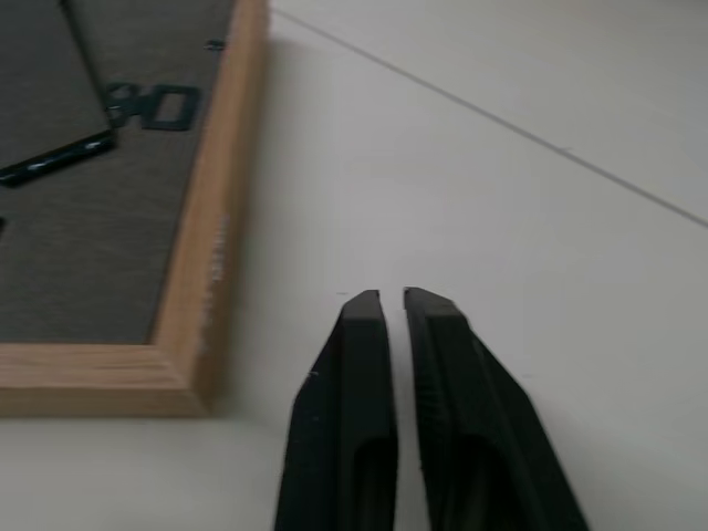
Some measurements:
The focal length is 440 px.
The depth at the spot at pixel (173,330) is 8.9 cm.
The distance from the camera to the spot at pixel (214,58) exceeds that to the spot at pixel (242,304) by 3.7 cm.
From where the picture was taken, the spot at pixel (160,273) is about 10.1 cm away.
In camera coordinates, the spot at pixel (44,410) has a depth of 9.4 cm.
Measured from the camera, the spot at pixel (149,326) is 9.3 cm away.
In this image, the depth of the spot at pixel (295,276) is roughly 12.5 cm.
